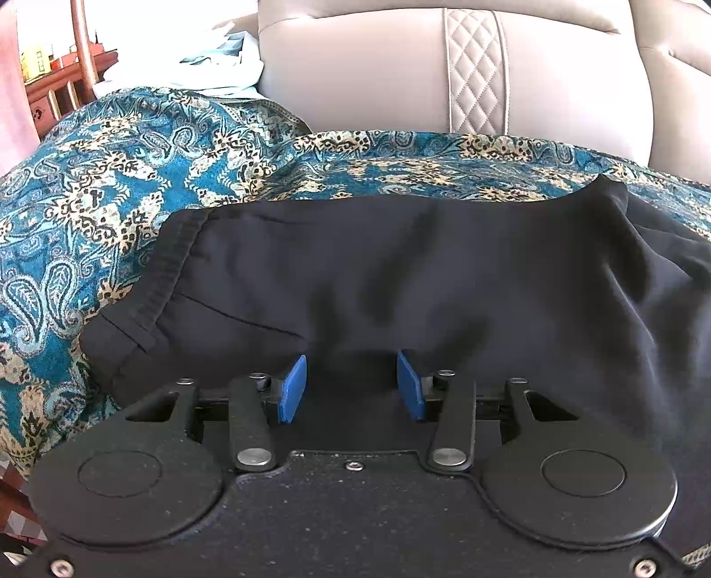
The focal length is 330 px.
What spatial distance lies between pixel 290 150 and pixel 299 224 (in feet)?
0.80

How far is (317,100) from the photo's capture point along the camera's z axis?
0.45 m

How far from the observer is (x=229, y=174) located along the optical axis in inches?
14.14

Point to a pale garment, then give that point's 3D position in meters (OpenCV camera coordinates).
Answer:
[221, 66], at (-0.226, -0.364, 0.448)

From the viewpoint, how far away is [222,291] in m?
0.19

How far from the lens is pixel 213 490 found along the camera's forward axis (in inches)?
1.85

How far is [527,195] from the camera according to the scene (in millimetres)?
273

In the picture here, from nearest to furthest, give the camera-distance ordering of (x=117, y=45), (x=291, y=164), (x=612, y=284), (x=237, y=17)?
(x=612, y=284)
(x=291, y=164)
(x=237, y=17)
(x=117, y=45)

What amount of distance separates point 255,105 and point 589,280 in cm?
46.8

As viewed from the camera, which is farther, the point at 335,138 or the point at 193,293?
the point at 335,138

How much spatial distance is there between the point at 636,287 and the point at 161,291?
29.7cm

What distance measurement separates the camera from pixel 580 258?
17.1 centimetres

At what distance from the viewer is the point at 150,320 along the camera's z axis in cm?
17.4

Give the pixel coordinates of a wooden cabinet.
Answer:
[58, 85]

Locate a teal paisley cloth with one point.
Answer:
(111, 186)

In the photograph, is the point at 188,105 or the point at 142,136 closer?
the point at 142,136

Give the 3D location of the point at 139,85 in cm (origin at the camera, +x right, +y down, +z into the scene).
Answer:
(-31.2, -28.3, 34.5)

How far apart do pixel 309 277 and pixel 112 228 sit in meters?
0.20

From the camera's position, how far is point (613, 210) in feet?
0.57

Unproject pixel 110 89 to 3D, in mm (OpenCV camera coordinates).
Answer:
(-383, -299, 349)
